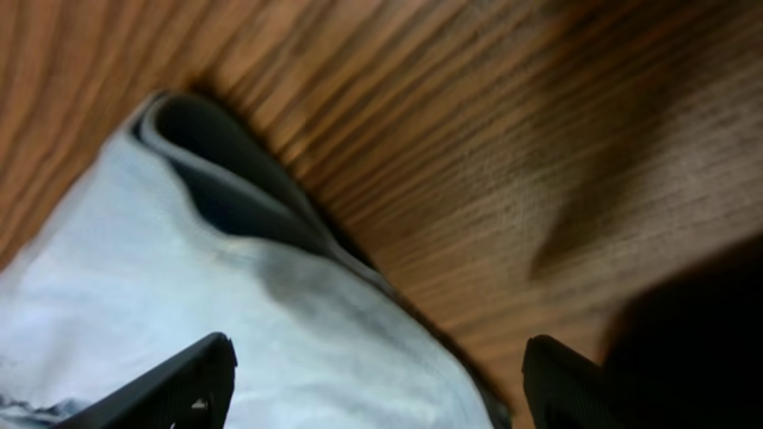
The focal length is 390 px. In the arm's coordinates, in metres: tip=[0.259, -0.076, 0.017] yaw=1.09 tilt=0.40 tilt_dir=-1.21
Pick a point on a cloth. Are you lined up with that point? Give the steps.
Cloth: pixel (75, 337)
Going straight down, the gripper lands at: (403, 271)
Gap right in the image: about -0.191 m
Gap up in the image: about -0.114 m
Image right, in the arm's axes = (cos(yaw), sin(yaw)) = (cos(1.09), sin(1.09)) = (0.462, 0.887)
Image up, in the arm's axes = (-sin(yaw), cos(yaw)) = (-0.887, 0.462)
Move = gap right * image right + gap up * image up = -0.191 * (0.462, 0.887) + (-0.114) * (-0.887, 0.462) = (0.013, -0.222) m
New position = tip + move = (0.259, -0.076) + (0.013, -0.222) = (0.272, -0.298) m
Distance to move = sqrt(0.013^2 + (-0.222)^2) = 0.222 m
Lined up (within 0.02 m)? 0.222 >= 0.02, so no
